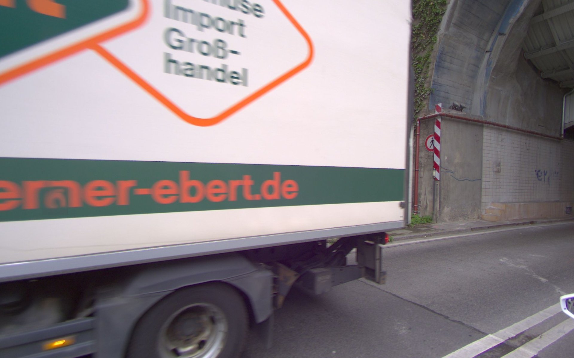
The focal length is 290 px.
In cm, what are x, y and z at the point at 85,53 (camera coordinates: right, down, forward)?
(-104, -63, 150)

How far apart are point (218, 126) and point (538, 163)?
1657 cm

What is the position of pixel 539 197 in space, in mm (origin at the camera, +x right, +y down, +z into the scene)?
(11535, 748, 13567)

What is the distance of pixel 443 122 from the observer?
3.14 meters

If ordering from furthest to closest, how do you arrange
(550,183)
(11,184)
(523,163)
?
(550,183) > (523,163) > (11,184)

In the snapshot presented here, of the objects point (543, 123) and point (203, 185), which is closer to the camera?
point (203, 185)

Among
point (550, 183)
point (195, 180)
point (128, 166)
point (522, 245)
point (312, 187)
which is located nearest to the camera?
point (128, 166)

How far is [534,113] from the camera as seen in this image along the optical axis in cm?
1312

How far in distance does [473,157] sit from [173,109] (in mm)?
11851

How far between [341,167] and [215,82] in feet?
3.89

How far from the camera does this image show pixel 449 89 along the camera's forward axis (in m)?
3.18

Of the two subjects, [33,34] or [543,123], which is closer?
[33,34]

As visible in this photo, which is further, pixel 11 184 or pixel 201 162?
pixel 201 162

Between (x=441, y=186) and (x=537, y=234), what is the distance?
7735mm

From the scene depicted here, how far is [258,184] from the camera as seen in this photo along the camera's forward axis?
6.79ft

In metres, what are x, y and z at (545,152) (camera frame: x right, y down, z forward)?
(12.01, -1.27, 13.80)

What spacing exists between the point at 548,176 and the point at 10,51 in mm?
18542

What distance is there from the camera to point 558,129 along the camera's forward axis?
14069 mm

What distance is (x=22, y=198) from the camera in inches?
53.6

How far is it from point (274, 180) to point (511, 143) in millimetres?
13865

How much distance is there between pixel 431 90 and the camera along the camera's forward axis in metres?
3.00

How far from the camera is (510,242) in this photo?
287 inches

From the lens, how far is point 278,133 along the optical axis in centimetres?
215
